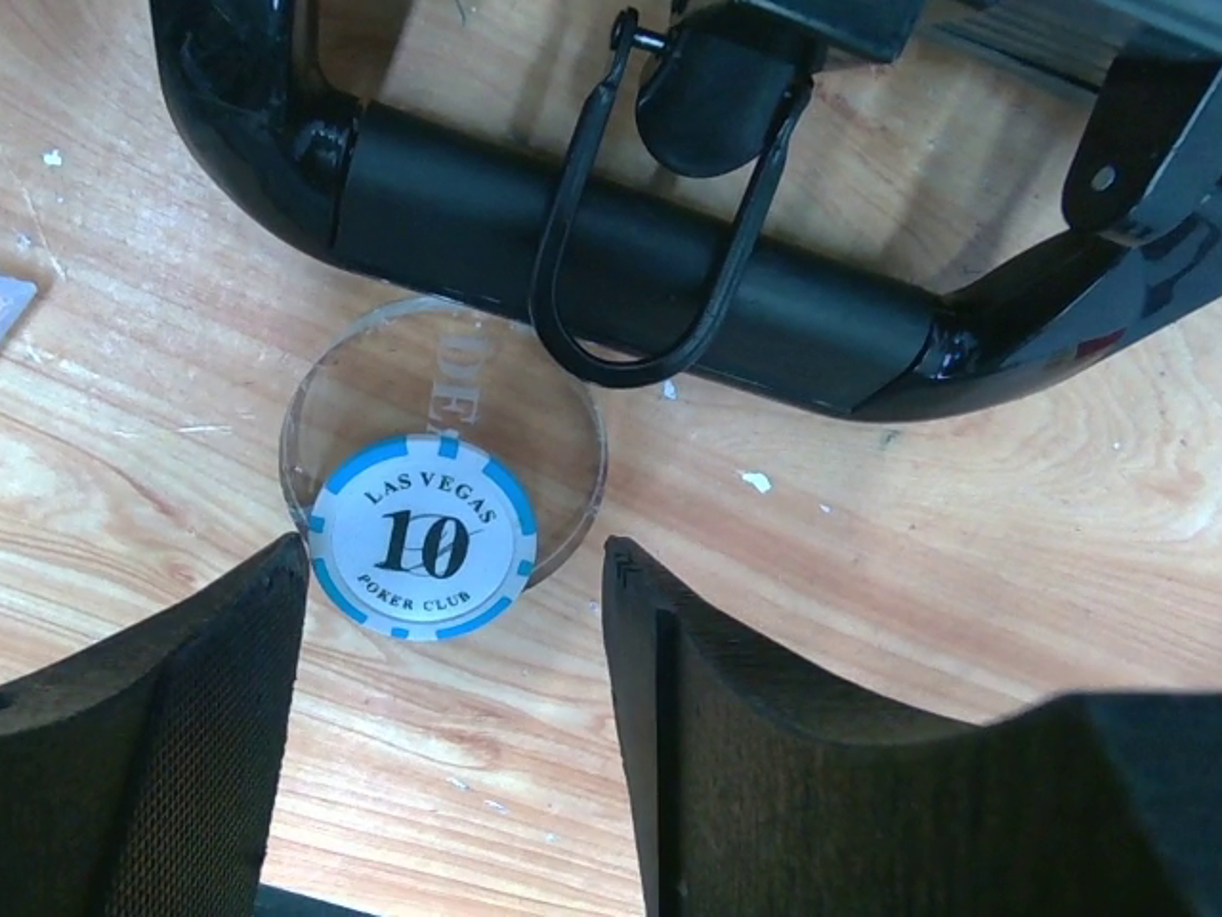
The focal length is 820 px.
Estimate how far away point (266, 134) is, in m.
0.10
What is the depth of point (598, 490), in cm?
15.4
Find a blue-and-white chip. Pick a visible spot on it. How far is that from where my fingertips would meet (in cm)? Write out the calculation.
Where the fingertips would meet: at (457, 562), depth ≈ 14.9 cm
Blue-and-white chip: at (422, 524), depth ≈ 13.7 cm
Forward = object depth - fingertip depth = 13.7 - 14.9 = -1.2 cm
Right of the fingertips ≈ -0.5 cm
Down from the fingertips ≈ -0.8 cm
Distance = sqrt(forward^2 + right^2 + down^2) = sqrt((-1.2)^2 + (-0.5)^2 + (-0.8)^2) = 1.5 cm
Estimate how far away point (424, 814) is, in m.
0.19
